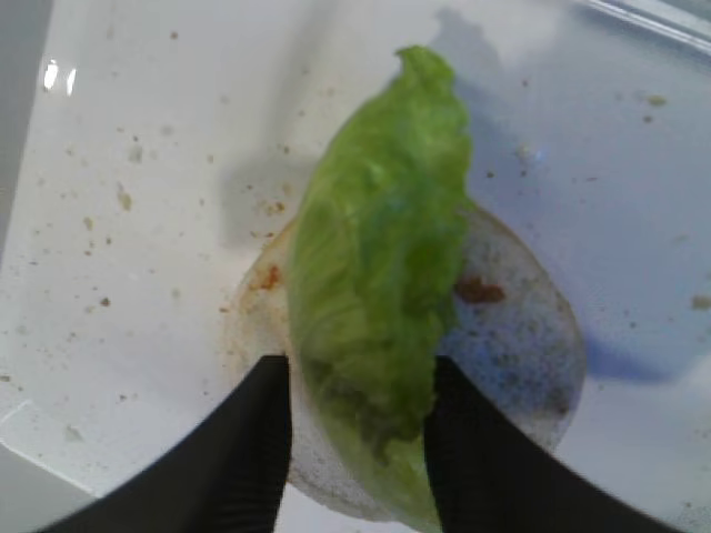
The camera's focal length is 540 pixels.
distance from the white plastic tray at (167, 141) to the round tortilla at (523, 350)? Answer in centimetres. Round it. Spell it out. Ten centimetres
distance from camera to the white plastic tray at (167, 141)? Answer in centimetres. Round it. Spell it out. Fourteen centimetres
